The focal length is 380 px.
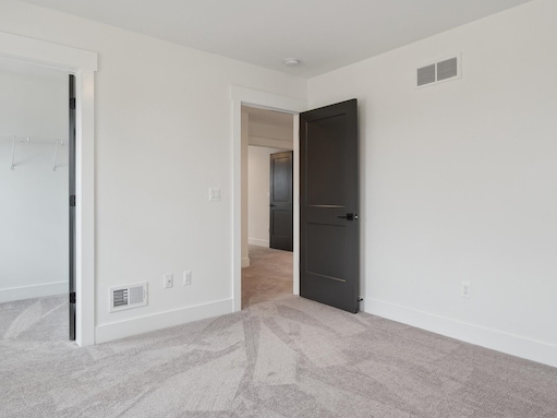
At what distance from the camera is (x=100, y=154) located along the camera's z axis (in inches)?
120

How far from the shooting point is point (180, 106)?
3.46 meters

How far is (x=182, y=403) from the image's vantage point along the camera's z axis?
215 cm

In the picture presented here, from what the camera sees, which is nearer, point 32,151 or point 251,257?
point 32,151

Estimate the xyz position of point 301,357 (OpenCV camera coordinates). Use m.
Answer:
(0.17, 1.07, 2.74)

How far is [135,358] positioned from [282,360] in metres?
1.05

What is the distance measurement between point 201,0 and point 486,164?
7.97 feet

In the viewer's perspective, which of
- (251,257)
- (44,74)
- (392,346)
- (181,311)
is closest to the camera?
(392,346)

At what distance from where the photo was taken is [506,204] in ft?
9.11

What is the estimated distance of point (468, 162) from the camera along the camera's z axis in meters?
2.99

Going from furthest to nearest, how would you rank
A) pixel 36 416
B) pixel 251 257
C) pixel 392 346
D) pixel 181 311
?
pixel 251 257 → pixel 181 311 → pixel 392 346 → pixel 36 416

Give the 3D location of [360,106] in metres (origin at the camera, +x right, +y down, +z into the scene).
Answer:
(0.84, -1.05, 3.86)

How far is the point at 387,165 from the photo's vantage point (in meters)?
3.61

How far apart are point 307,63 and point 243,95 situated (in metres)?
0.74

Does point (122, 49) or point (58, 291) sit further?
point (58, 291)

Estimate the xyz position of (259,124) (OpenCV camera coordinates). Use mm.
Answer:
(-335, -1532, 6890)

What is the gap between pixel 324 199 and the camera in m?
4.06

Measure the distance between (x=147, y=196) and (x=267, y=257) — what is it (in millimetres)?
4247

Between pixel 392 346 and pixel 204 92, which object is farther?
pixel 204 92

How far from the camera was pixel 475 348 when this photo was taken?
287 centimetres

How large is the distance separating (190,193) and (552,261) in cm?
291

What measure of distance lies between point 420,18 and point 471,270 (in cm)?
201

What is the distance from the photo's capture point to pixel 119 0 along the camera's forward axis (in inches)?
104
